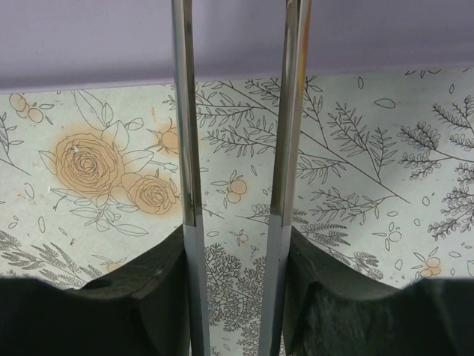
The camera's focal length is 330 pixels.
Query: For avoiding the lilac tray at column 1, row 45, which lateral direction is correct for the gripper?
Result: Right
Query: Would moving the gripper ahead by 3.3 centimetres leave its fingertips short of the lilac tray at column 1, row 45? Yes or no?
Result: Yes
